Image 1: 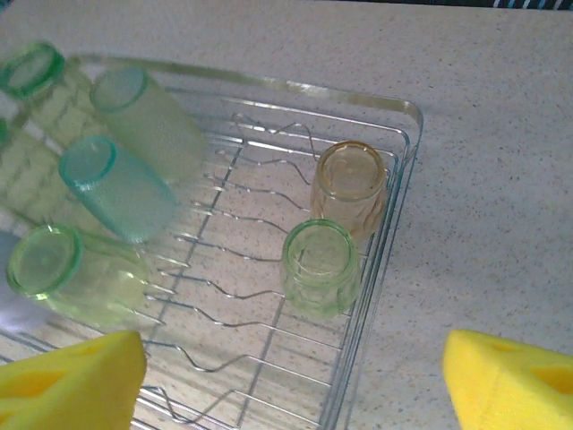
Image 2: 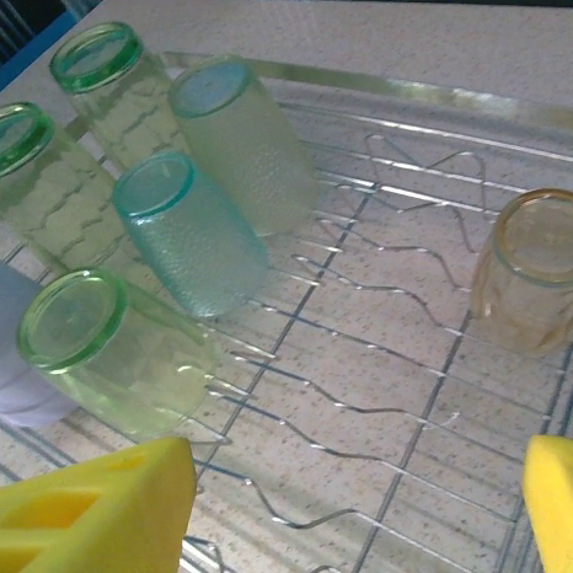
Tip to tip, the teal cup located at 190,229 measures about 4 inches.
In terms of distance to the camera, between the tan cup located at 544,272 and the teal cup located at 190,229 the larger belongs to the teal cup.
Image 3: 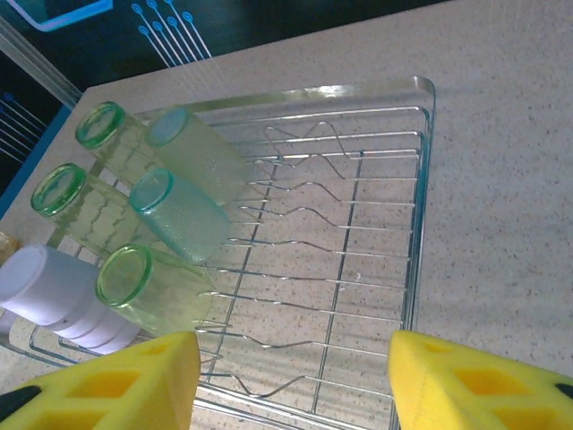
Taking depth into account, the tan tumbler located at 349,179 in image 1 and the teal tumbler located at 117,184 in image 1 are 8 inches apart.
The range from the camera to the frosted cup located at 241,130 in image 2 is 12 inches.
